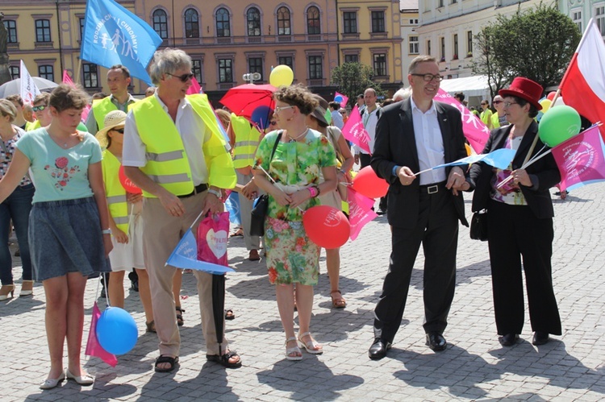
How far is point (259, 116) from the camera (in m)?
8.742
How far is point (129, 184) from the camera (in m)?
6.184
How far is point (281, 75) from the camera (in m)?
9.070
